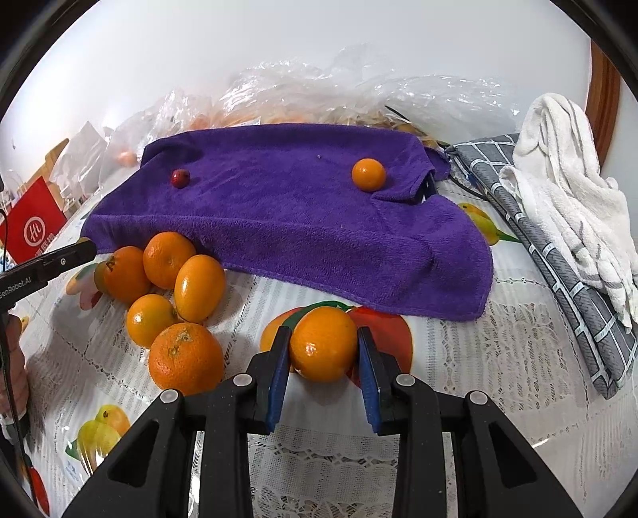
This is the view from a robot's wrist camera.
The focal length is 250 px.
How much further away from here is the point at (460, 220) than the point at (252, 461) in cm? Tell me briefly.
4.2 cm farther.
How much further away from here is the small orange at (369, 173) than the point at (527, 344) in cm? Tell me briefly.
8.3 cm farther.
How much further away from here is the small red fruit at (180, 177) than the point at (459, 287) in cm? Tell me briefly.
10.1 cm farther.
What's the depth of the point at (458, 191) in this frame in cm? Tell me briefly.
The point at (458, 191) sits about 23.5 cm away.
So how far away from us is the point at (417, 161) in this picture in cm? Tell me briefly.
I'd say 20.5 cm.
